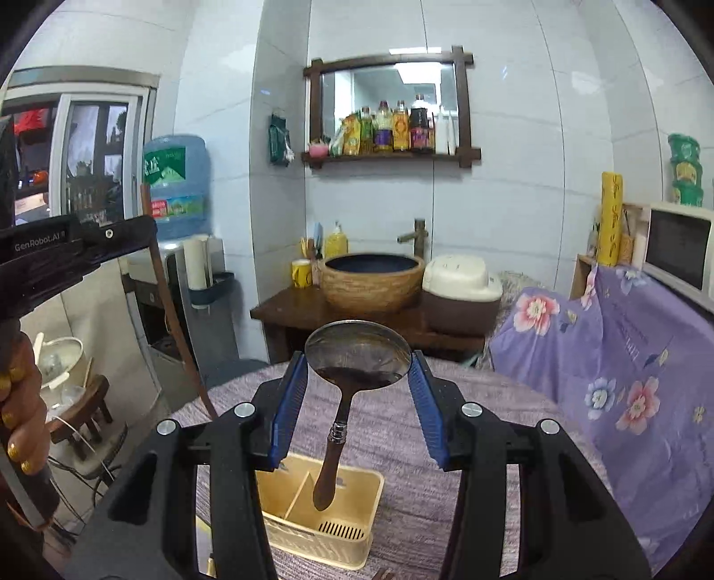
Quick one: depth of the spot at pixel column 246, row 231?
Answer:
91.8 centimetres
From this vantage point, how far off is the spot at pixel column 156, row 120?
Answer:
79.5 centimetres
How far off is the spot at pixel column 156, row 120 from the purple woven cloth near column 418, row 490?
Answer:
150.1 centimetres
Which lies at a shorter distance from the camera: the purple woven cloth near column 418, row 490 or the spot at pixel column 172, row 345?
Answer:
the purple woven cloth near column 418, row 490
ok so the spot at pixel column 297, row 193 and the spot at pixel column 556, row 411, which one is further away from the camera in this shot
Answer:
the spot at pixel column 297, row 193
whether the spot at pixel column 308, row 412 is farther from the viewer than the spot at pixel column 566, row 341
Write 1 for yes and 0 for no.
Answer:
0
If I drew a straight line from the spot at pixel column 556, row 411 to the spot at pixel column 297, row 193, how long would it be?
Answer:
122.2 centimetres
